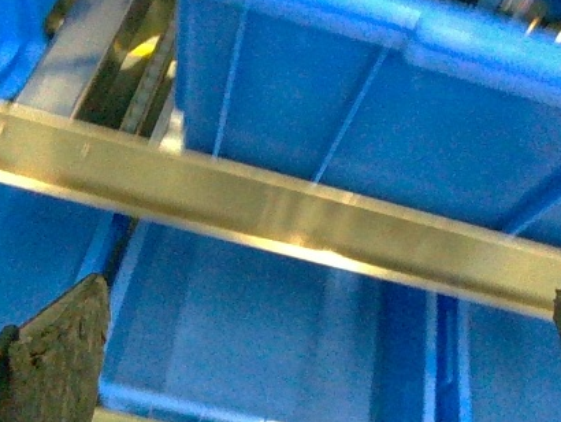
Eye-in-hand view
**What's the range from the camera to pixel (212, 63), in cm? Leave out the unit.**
26.9

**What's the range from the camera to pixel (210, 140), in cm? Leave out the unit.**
33.0

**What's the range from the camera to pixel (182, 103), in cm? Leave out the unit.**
31.0

